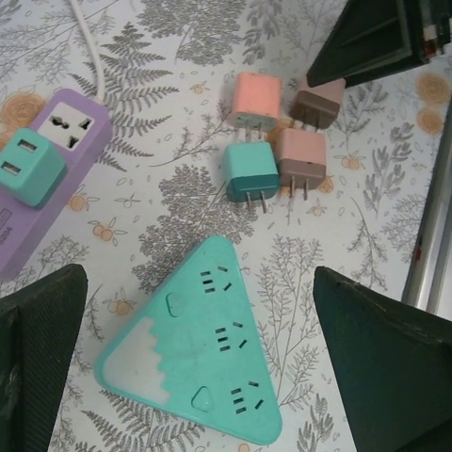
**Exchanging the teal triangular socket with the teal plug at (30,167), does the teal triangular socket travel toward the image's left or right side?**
left

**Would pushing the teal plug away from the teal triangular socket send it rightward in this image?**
no

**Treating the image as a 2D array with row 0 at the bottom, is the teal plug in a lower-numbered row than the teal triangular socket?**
no

